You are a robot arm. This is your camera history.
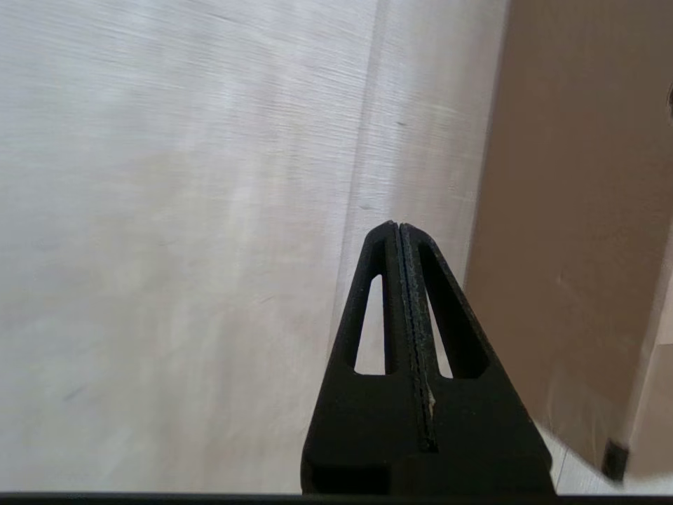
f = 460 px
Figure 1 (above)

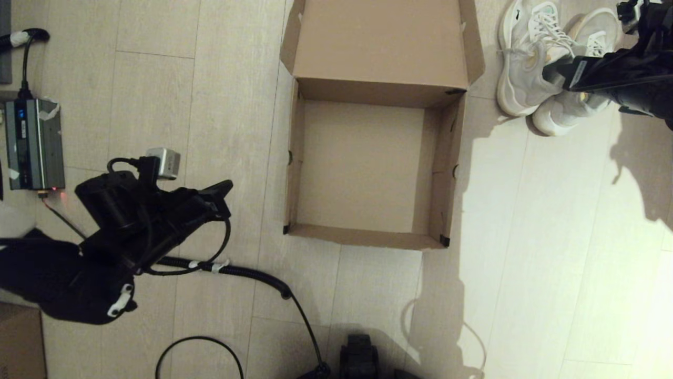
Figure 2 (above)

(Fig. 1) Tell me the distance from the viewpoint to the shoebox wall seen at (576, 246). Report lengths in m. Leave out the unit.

0.196

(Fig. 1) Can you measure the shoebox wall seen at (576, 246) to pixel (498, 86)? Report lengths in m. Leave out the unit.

0.106

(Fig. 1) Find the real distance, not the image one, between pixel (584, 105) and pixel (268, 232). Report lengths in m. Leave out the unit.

0.160

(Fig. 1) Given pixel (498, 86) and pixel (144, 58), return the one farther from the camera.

pixel (498, 86)

